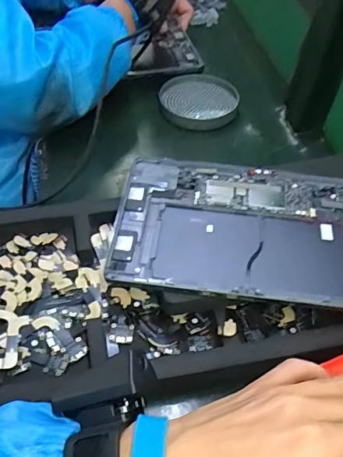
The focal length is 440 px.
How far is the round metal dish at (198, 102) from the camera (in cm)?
63.6
